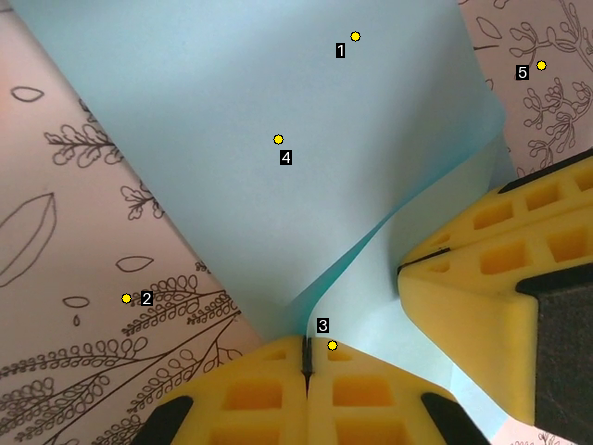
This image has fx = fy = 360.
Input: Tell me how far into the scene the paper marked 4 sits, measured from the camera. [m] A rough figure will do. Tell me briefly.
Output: From the viewpoint of this photo, the paper marked 4 is 0.09 m away.
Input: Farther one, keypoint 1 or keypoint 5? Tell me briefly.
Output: Between keypoint 5 and keypoint 1, the one that lies farther from the camera is keypoint 5.
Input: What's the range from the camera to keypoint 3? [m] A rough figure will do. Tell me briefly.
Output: Looking through the camera, keypoint 3 is about 0.08 m away.
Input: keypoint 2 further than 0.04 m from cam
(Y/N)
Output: Y
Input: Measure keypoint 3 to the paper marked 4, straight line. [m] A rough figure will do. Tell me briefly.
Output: Keypoint 3 and the paper marked 4 sit about 0.05 m from each other.
